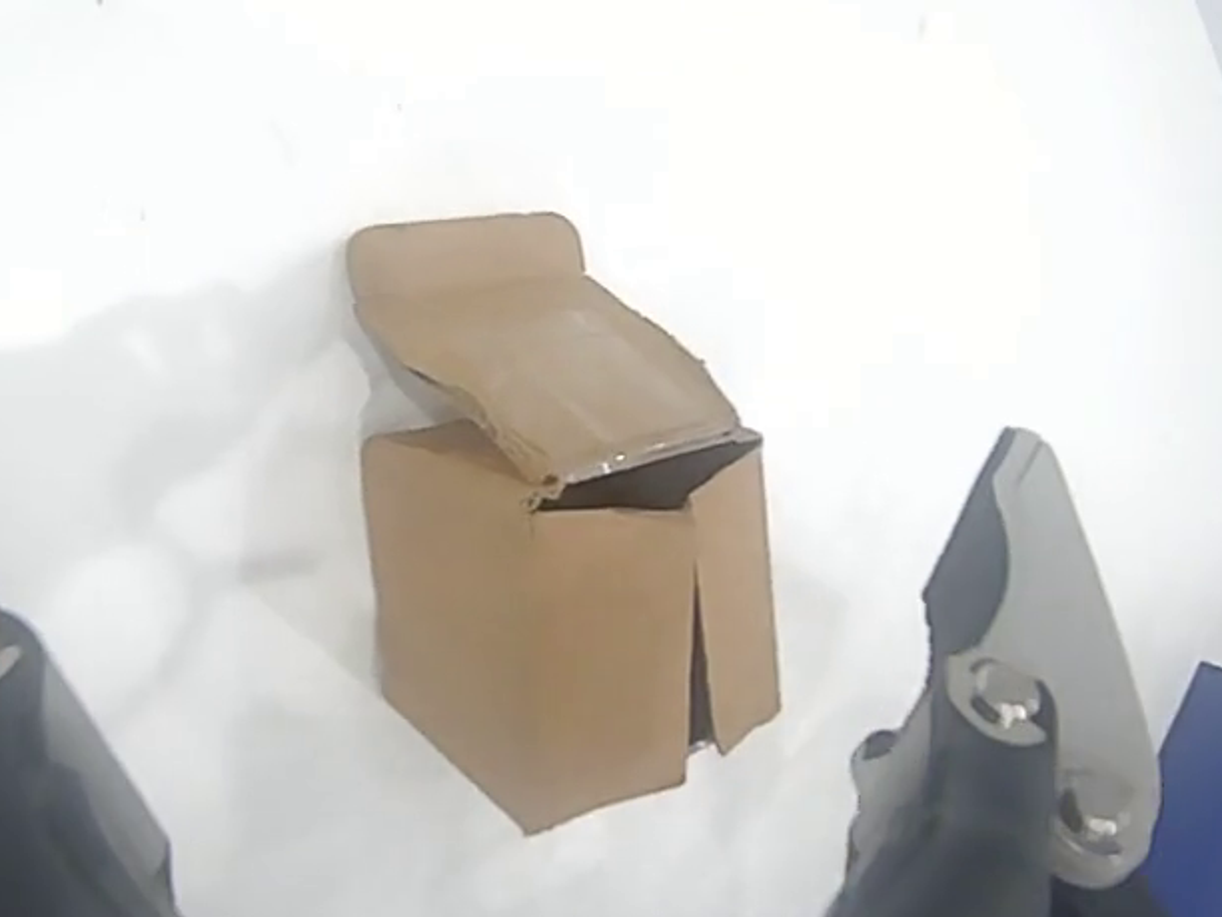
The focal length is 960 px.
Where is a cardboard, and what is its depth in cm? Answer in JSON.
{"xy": [572, 552], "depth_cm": 21.6}
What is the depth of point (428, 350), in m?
0.242
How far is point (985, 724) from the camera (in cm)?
8.2
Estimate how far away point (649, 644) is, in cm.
23.1
